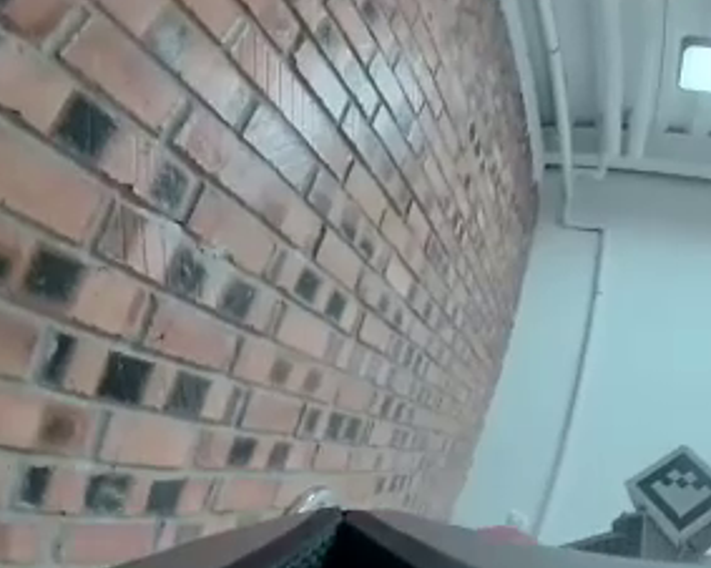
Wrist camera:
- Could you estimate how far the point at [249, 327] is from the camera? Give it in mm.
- 445 millimeters
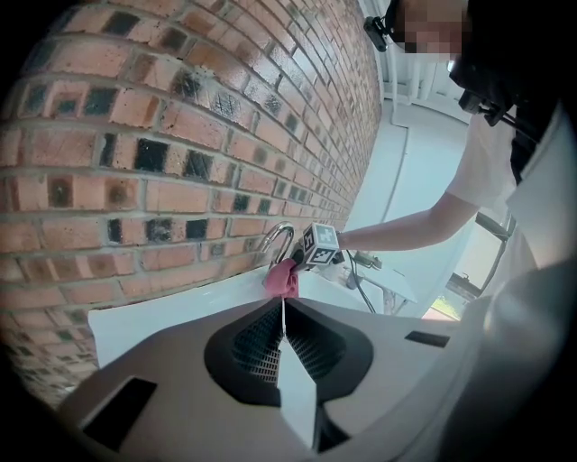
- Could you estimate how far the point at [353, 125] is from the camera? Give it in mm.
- 634 millimeters
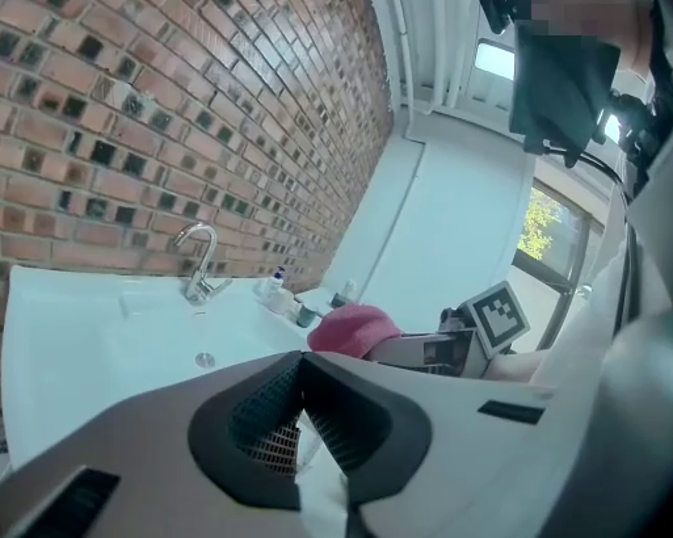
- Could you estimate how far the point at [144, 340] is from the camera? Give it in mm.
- 330 millimeters
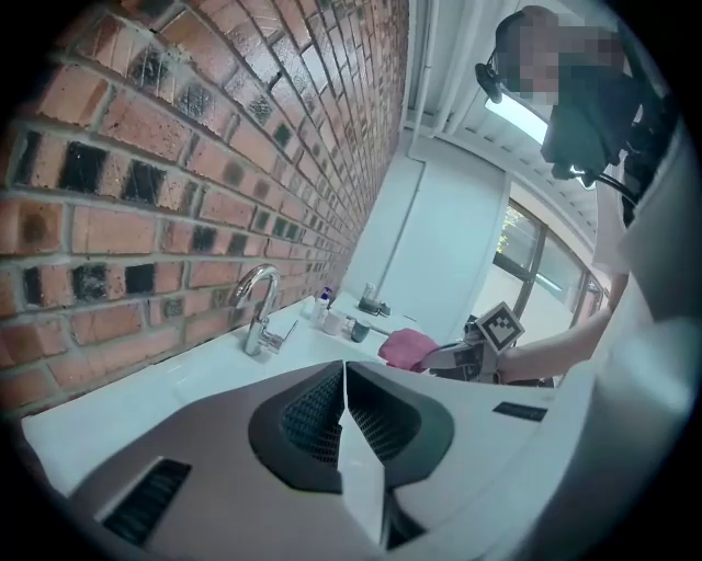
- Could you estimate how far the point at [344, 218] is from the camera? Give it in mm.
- 913 millimeters
